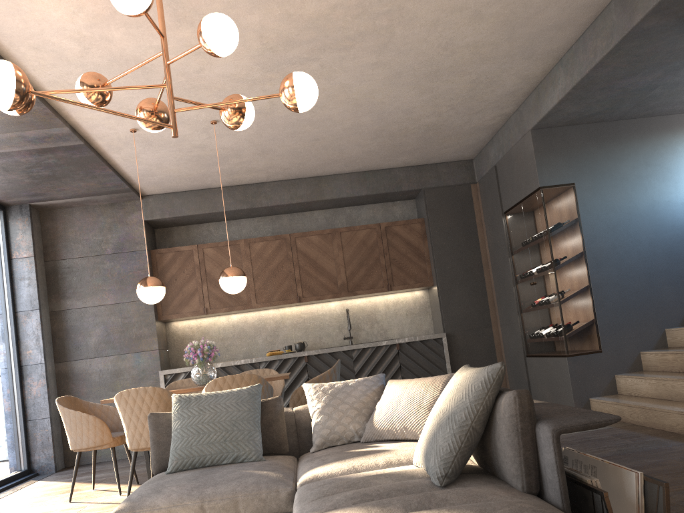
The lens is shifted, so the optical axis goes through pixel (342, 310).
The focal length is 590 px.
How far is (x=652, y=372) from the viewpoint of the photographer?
5285 millimetres

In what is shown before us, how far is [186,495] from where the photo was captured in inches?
105

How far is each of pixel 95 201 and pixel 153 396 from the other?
3.64 metres

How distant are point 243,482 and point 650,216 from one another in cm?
480

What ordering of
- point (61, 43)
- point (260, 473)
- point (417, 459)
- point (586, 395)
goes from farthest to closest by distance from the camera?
point (586, 395)
point (61, 43)
point (260, 473)
point (417, 459)

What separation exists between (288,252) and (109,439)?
131 inches

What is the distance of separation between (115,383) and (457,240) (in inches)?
174

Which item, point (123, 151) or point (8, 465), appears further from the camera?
point (8, 465)

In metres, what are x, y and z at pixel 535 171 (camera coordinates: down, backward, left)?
(-1.33, -5.65, -1.85)

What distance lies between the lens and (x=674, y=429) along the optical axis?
4.25m

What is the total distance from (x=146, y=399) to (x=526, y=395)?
2.97m

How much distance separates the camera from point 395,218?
25.4 feet

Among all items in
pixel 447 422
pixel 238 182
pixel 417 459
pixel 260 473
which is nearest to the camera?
pixel 447 422

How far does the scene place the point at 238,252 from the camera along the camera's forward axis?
7222mm

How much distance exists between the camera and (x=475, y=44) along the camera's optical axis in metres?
4.45

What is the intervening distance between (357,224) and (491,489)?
5.99 meters

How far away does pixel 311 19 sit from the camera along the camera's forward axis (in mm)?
3824

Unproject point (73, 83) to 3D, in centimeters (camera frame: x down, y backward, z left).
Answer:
(-163, -423, 193)

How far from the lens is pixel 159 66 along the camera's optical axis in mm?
4162

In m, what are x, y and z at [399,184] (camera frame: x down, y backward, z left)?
(-1.55, -7.28, -0.71)

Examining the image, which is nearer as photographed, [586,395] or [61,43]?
[61,43]

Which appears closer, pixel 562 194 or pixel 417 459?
pixel 417 459

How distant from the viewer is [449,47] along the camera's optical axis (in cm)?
445
